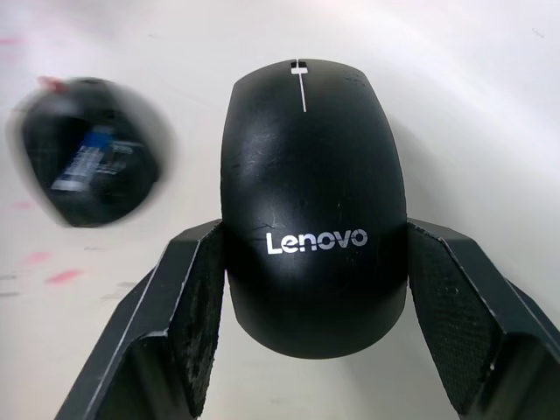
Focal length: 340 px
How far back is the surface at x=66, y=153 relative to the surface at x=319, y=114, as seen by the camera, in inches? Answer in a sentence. Behind the surface at x=319, y=114, at a greater camera distance, sits the surface at x=66, y=153, by 2.2 inches.
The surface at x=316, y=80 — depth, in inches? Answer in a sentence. The surface at x=316, y=80 has a depth from the camera of 4.7 inches.
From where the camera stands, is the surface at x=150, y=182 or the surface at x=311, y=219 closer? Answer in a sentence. In the depth comparison of the surface at x=150, y=182 and the surface at x=311, y=219, the closer one is the surface at x=311, y=219.
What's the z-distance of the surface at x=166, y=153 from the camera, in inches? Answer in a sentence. In this image, the depth of the surface at x=166, y=153 is roughly 7.6 inches.
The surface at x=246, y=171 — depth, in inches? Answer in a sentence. The estimated depth of the surface at x=246, y=171 from the camera is 4.0 inches.
